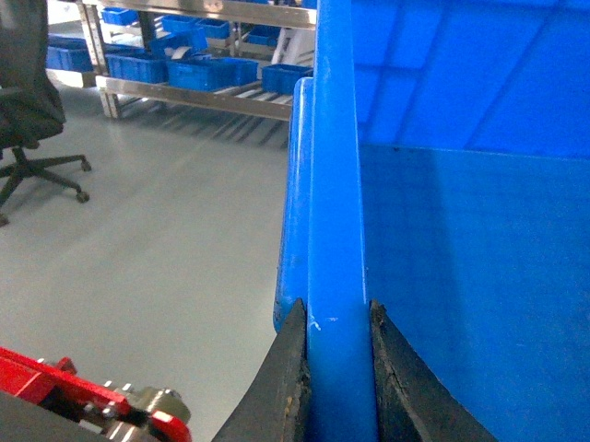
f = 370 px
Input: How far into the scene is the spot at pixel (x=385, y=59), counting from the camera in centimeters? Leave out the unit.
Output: 24.6
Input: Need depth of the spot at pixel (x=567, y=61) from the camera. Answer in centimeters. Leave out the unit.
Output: 24.1
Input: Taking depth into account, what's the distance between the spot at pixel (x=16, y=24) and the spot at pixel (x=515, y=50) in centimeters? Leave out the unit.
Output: 217.4
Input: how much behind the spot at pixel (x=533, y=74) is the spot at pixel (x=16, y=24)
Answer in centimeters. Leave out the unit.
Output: 141.7
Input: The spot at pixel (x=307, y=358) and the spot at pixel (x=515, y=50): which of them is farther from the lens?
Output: spot at pixel (x=515, y=50)
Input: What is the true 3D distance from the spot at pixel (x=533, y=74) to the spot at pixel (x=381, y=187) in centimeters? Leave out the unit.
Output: 12.7
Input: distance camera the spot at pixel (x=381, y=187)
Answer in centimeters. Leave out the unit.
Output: 30.6
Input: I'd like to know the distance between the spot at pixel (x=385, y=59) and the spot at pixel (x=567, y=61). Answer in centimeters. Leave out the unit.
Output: 11.6
